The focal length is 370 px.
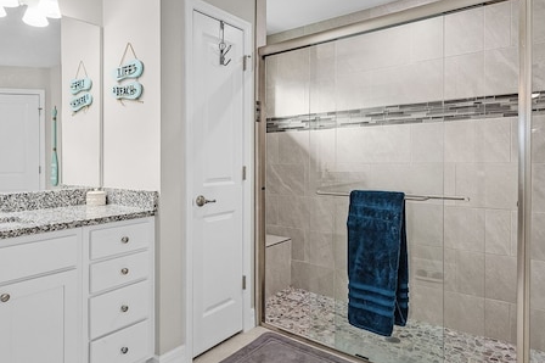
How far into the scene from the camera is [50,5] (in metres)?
1.96

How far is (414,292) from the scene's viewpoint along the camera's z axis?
2277 millimetres

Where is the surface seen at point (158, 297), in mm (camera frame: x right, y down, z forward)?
(-648, 652, 2108)

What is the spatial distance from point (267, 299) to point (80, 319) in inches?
59.7

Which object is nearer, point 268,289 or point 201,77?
point 201,77

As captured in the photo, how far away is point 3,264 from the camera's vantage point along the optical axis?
1.49 m

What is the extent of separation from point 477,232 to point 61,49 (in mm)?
2761

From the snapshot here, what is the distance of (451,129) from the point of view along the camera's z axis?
2.16 meters

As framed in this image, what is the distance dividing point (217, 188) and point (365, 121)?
1.06 m

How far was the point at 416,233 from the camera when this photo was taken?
2.25 metres

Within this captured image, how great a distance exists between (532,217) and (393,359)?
1.13m

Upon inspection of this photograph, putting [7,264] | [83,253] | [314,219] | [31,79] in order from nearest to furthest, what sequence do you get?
[7,264]
[83,253]
[31,79]
[314,219]

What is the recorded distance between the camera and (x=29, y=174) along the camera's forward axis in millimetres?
2097

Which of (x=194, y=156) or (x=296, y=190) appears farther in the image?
(x=296, y=190)

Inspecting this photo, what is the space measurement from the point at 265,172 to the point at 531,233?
63.9 inches

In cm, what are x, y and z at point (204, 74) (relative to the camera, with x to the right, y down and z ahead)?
(-43, -68, 231)

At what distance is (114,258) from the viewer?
191 centimetres

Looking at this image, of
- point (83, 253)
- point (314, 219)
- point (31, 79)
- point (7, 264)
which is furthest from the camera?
point (314, 219)

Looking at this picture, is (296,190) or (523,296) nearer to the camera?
(523,296)

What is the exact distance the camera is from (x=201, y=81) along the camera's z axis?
2278mm

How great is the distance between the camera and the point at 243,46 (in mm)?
2594

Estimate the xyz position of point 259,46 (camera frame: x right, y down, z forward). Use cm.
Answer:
(-10, -101, 271)

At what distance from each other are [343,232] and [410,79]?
1050mm
